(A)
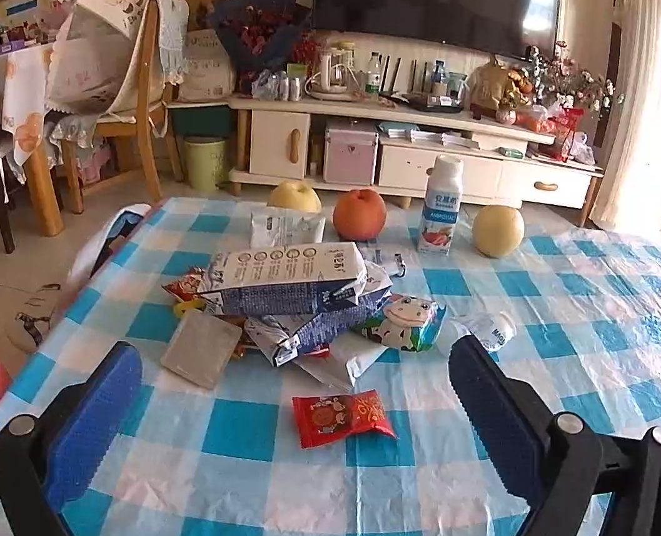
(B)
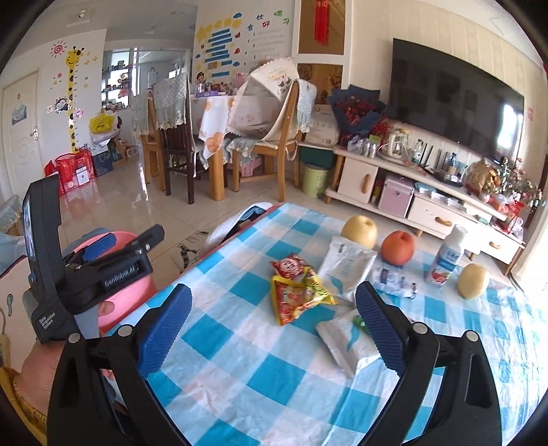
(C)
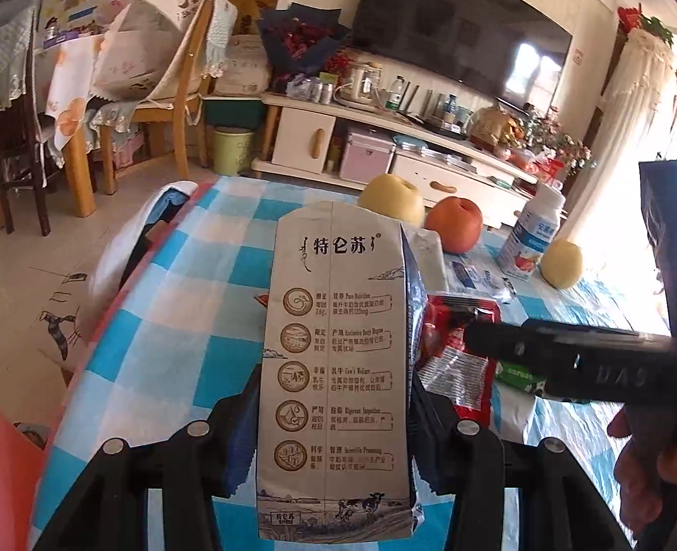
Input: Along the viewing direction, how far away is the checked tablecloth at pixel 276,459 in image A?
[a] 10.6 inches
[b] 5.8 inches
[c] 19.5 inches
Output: [a]
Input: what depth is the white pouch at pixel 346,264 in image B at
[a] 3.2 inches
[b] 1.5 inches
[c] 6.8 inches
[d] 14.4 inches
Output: [d]
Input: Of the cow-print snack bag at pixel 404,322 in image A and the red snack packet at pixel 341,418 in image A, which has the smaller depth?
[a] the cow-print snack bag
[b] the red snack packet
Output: [b]
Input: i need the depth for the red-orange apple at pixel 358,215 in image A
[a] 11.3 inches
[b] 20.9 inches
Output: [b]
